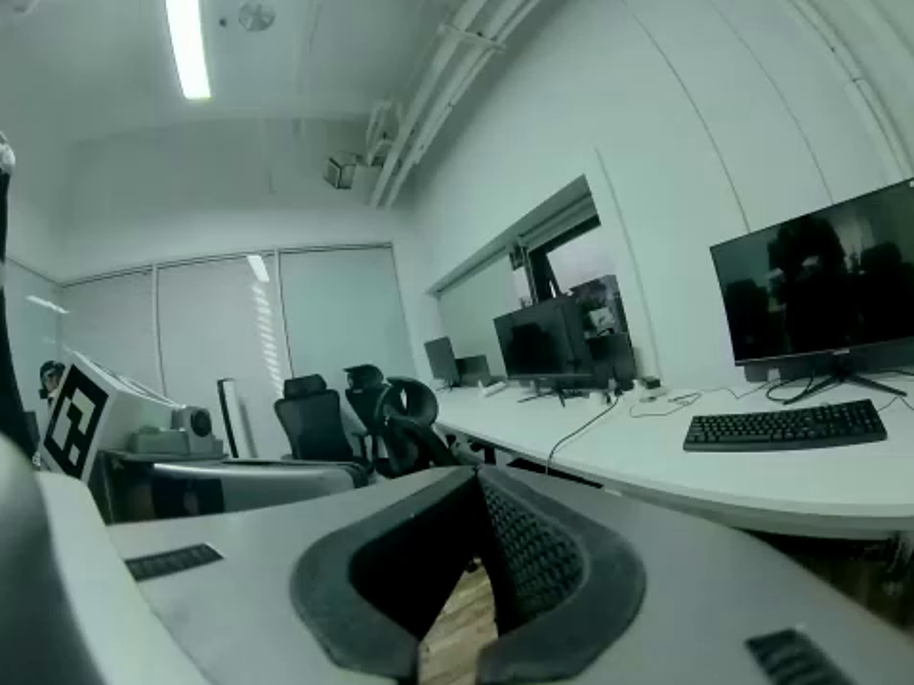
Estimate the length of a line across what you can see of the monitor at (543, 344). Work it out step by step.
Real size ~ 36.3 cm
Edges: (533, 305), (553, 379)
Size in pixels = sqrt((553 - 533)**2 + (379 - 305)**2) = 77 px
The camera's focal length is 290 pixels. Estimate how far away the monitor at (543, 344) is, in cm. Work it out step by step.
Distance from the camera = focal length * real size / size in pixels = 290 * 36.3 / 77 = 136.7 cm
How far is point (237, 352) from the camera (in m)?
2.213
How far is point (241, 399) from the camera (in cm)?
217.4
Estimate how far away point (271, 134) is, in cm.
246.3
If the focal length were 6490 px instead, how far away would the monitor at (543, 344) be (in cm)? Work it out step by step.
Distance from the camera = focal length * real size / size in pixels = 6490 * 36.3 / 77 = 3059.6 cm
